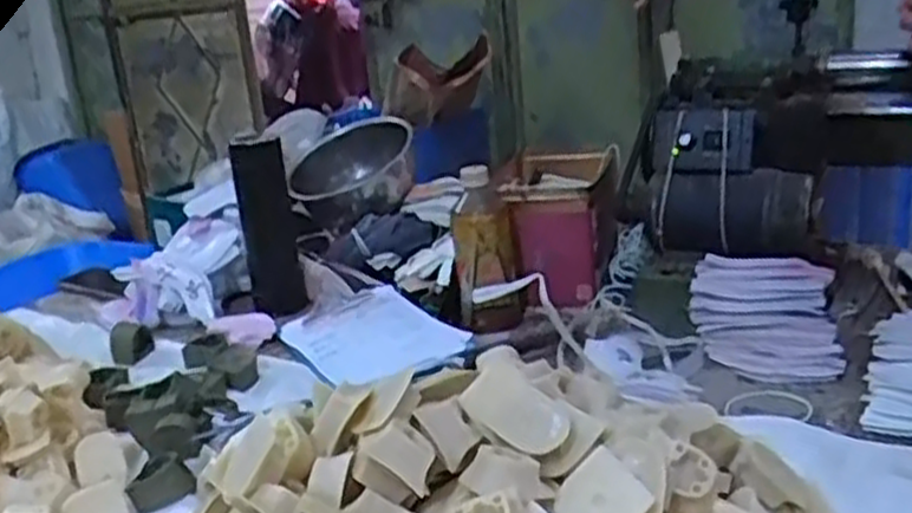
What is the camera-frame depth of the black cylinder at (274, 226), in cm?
111.7
